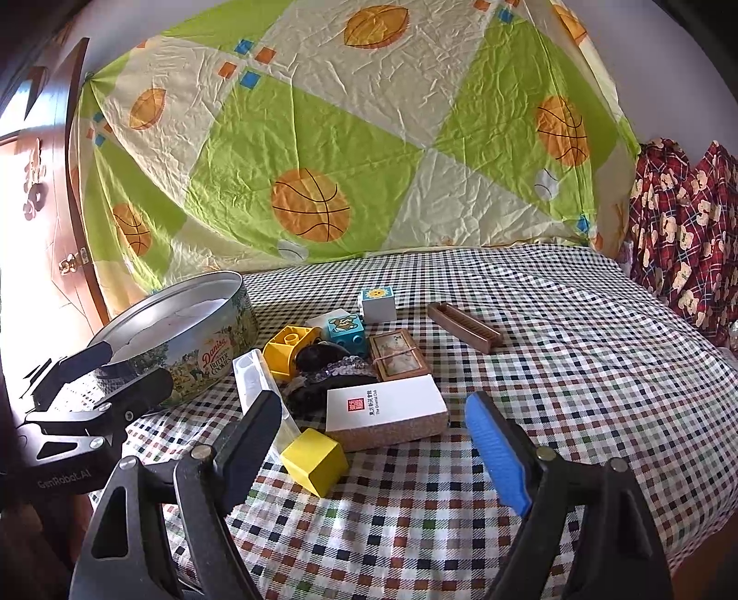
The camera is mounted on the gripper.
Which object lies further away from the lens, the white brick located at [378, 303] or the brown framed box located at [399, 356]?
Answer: white brick
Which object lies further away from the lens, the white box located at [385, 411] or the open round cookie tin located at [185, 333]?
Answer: open round cookie tin
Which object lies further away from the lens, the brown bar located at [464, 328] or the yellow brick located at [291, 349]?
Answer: brown bar
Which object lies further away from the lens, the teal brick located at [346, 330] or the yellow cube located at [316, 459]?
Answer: teal brick
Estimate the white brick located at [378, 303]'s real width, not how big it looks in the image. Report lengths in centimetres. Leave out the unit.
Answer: 4.2
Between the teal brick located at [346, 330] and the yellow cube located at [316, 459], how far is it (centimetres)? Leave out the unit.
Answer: 14.0
